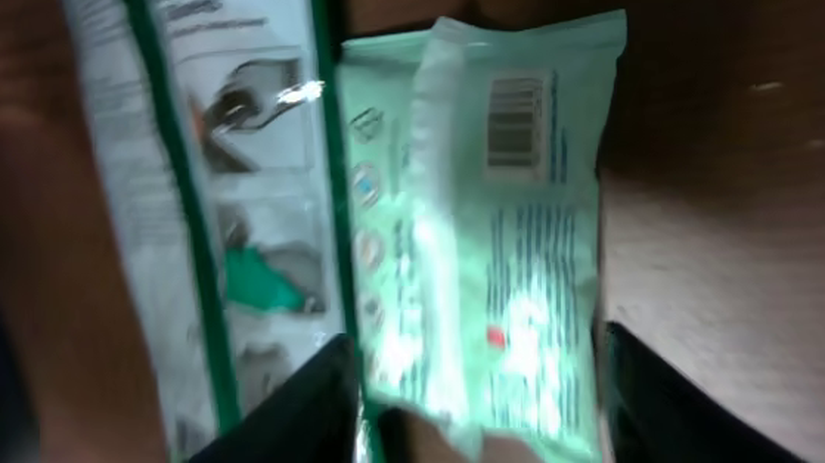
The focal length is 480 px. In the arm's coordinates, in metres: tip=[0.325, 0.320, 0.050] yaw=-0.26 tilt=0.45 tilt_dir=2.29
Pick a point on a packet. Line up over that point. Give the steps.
Packet: at (474, 137)
Where the gripper would land: (516, 306)
Gap right in the picture ≈ -0.012 m
Gap up in the picture ≈ 0.043 m
Picture right, in the arm's axes = (cos(yaw), sin(yaw)) = (cos(-0.26), sin(-0.26)) = (0.966, -0.257)
Picture up, in the arm's axes = (-sin(yaw), cos(yaw)) = (0.257, 0.966)
Move = gap right × picture right + gap up × picture up = -0.012 × (0.966, -0.257) + 0.043 × (0.257, 0.966) = (-0.001, 0.045) m
Target = tip + move = (0.325, 0.320) + (-0.001, 0.045) = (0.324, 0.365) m
Distance to move = √((-0.001)² + 0.045²) = 0.045 m
Lined up to begin with (within 0.02 m)? 0.045 ≥ 0.02, so no
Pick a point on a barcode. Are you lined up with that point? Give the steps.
Barcode: at (517, 96)
Where the gripper would land: (516, 306)
Gap right in the picture ≈ -0.001 m
Gap up in the picture ≈ 0.055 m
Picture right, in the arm's axes = (cos(yaw), sin(yaw)) = (cos(-0.26), sin(-0.26)) = (0.966, -0.257)
Picture up, in the arm's axes = (-sin(yaw), cos(yaw)) = (0.257, 0.966)
Move = gap right × picture right + gap up × picture up = -0.001 × (0.966, -0.257) + 0.055 × (0.257, 0.966) = (0.013, 0.053) m
Target = tip + move = (0.325, 0.320) + (0.013, 0.053) = (0.338, 0.373) m
Distance to move = √(0.013² + 0.053²) = 0.055 m
Lined up (within 0.02 m)? 0.055 ≥ 0.02, so no
